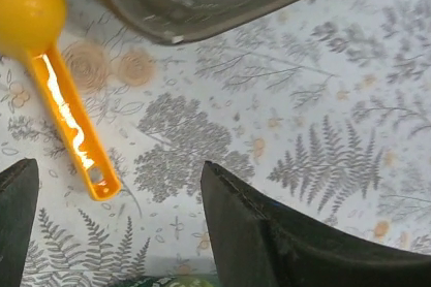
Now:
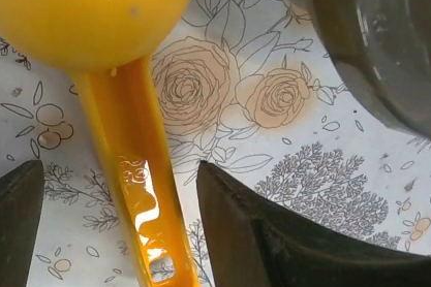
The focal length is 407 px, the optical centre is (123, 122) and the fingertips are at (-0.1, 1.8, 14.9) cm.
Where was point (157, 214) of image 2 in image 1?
[83, 138]
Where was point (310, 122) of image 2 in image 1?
[157, 80]
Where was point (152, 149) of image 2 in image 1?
[71, 98]
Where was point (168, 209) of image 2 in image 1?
[89, 135]
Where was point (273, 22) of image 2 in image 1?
[118, 29]
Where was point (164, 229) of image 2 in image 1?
[89, 148]
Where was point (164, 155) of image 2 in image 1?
[79, 103]
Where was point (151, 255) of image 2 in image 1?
[86, 165]
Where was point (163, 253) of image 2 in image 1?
[93, 163]
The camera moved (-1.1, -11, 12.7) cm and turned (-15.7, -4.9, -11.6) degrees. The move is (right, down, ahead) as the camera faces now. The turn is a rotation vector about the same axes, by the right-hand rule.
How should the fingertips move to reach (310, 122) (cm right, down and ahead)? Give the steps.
In image 1: (157, 80)
Lens distortion: small
Corrected for the turn = (157, 80) rotated by (15.7, 4.9, 11.6) degrees = (216, -27)
Parallax in y = -27 − 122 = -149 px
Pixels from centre = -27 − 122 = -149 px
Depth = (focal length × move down − pixels from centre × move ahead) / parallax = (407 × (-11) − (-149) × 12.7) / (-149) = (-4477 − (-1892.3)) / (-149) = -2584.7 / (-149) = 17.3 cm
Right of the camera = (x − centre x) × depth / focal length = (310 − 123) × 17.3 / 407 = 7.9 cm
Down from the camera = (y − centre y) × depth / focal length = (122 − 122) × 17.3 / 407 = 0.0 cm
From the fingertips = (right, down, depth) − fingertips = (7.9, 0.0, 17.3) − (-0.1, 1.8, 14.9) = (8.0, -1.8, 2.4) cm
Between the fingers? no
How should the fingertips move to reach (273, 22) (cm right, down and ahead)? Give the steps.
In image 1: (118, 29)
Lens distortion: small
Corrected for the turn = (118, 29) rotated by (15.7, 4.9, 11.6) degrees = (187, -95)
Parallax in y = -95 − 22 = -117 px
Pixels from centre = -95 − 122 = -217 px
Depth = (focal length × move down − pixels from centre × move ahead) / parallax = (407 × (-11) − (-217) × 12.7) / (-117) = (-4477 − (-2755.9)) / (-117) = -1721.1 / (-117) = 14.7 cm
Right of the camera = (x − centre x) × depth / focal length = (273 − 123) × 14.7 / 407 = 5.4 cm
Down from the camera = (y − centre y) × depth / focal length = (22 − 122) × 14.7 / 407 = -3.6 cm
From the fingertips = (right, down, depth) − fingertips = (5.4, -3.6, 14.7) − (-0.1, 1.8, 14.9) = (5.5, -5.4, -0.2) cm
Between the fingers? no
